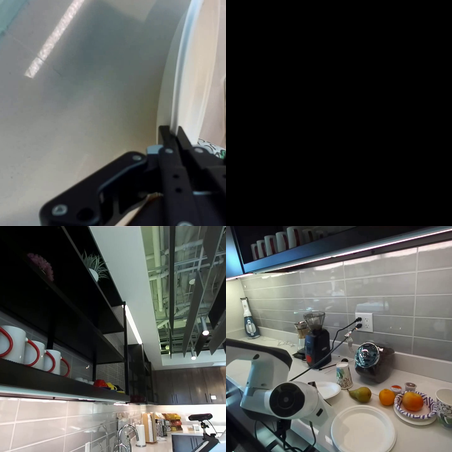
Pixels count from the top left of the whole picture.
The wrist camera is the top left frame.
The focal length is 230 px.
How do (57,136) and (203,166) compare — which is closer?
(203,166)

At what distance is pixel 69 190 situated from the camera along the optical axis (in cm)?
9.8

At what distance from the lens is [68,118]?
0.550ft

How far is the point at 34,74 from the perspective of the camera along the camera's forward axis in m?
0.140

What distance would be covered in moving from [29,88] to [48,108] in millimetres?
19

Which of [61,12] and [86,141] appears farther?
[86,141]

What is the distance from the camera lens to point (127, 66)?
0.200 m

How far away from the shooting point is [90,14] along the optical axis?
0.156 m

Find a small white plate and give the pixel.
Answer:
(198, 62)

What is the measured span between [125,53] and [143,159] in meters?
0.106

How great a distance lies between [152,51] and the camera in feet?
0.721

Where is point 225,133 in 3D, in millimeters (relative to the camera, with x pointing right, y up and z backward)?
(269, -50, -534)

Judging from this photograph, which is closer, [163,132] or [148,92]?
[163,132]

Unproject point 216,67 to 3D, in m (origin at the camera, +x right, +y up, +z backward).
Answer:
(0.168, 0.074, -0.363)

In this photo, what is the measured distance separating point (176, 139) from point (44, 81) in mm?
90

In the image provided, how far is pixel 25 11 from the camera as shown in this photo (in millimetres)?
129

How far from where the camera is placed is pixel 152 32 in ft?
0.693
